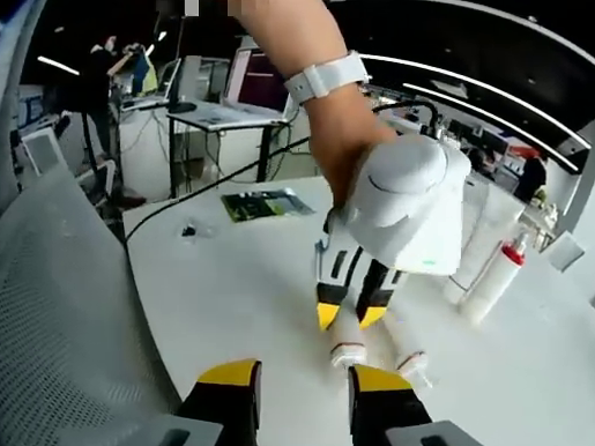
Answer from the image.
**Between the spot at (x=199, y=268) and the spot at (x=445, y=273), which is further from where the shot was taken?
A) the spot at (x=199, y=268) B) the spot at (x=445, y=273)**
A) the spot at (x=199, y=268)

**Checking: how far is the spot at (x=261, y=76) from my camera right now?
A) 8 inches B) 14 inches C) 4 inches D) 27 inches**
D) 27 inches

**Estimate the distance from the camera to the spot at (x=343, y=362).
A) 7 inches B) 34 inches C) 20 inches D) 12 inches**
A) 7 inches

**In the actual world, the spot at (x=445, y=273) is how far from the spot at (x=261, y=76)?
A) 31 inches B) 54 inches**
A) 31 inches

